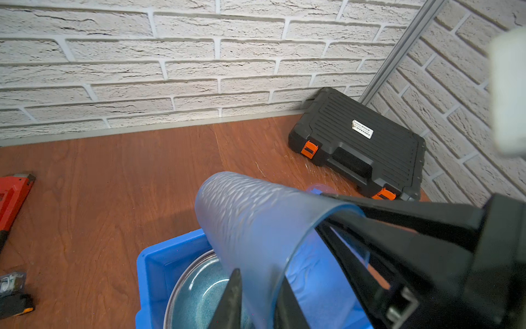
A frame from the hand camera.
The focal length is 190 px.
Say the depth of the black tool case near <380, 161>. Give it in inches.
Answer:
It's about 20.0 inches away.
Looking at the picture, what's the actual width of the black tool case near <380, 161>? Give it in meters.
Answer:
I'd estimate 0.360 meters.
